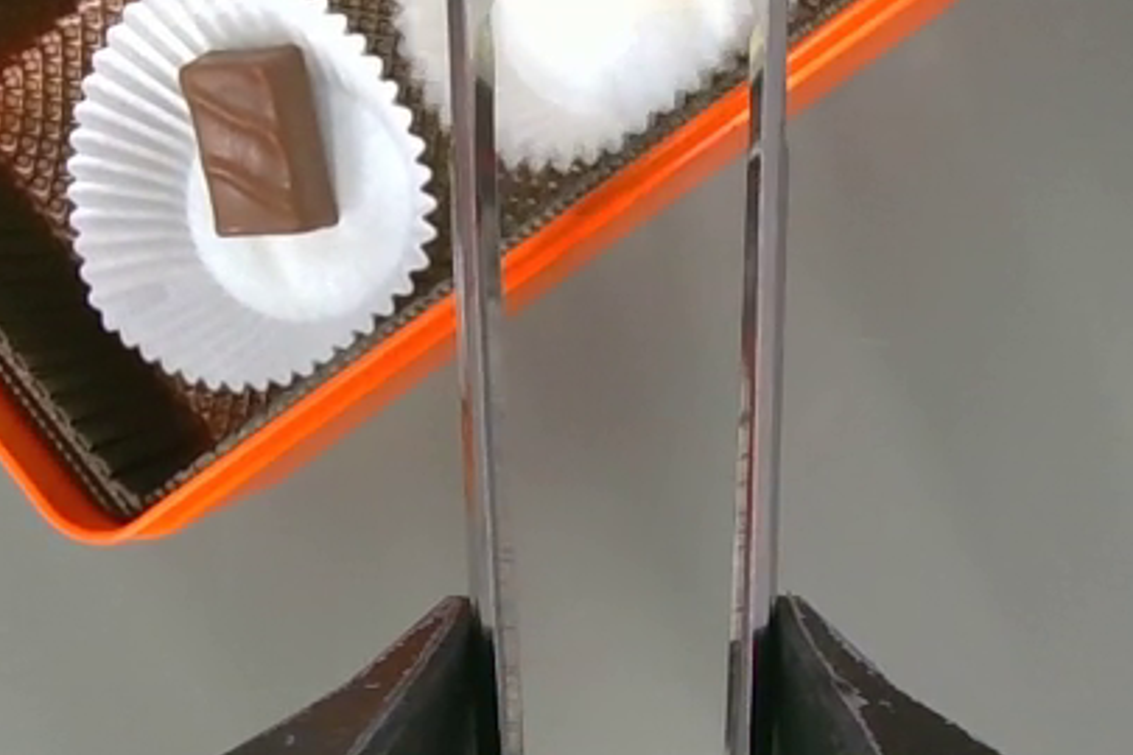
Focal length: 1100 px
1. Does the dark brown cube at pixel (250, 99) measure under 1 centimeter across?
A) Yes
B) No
B
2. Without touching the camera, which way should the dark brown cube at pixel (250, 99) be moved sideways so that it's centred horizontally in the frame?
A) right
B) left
A
